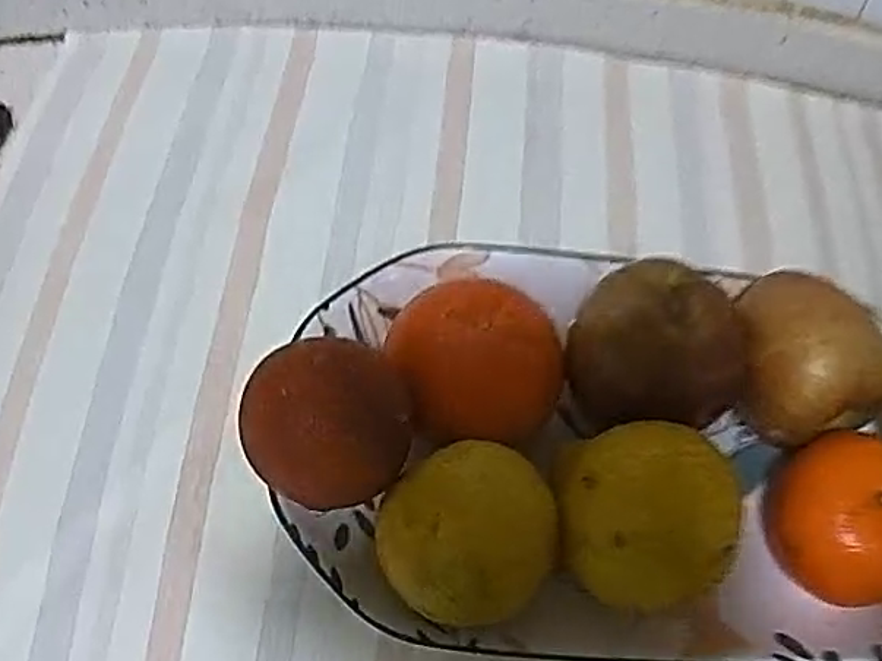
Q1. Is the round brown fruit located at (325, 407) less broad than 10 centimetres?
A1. yes

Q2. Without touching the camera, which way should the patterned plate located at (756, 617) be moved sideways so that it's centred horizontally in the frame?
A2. left

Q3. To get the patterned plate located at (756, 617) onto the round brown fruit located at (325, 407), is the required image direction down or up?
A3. up

